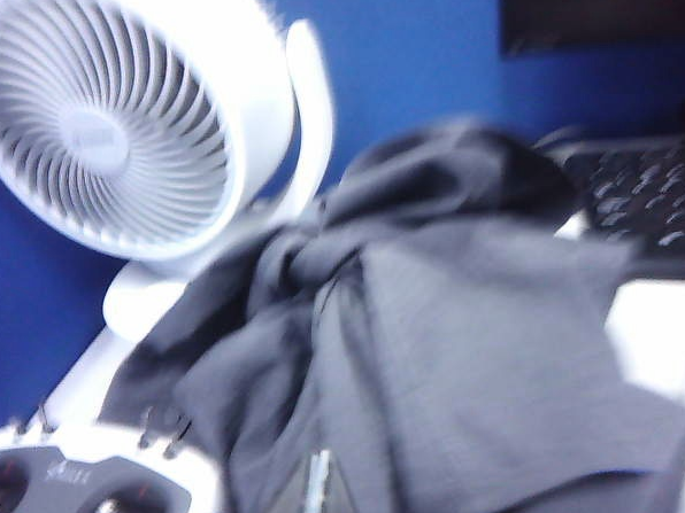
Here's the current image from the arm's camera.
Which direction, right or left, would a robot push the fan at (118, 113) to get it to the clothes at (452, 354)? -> right
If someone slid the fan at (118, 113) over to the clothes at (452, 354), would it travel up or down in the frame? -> down
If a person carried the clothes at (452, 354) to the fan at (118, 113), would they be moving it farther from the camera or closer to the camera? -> farther
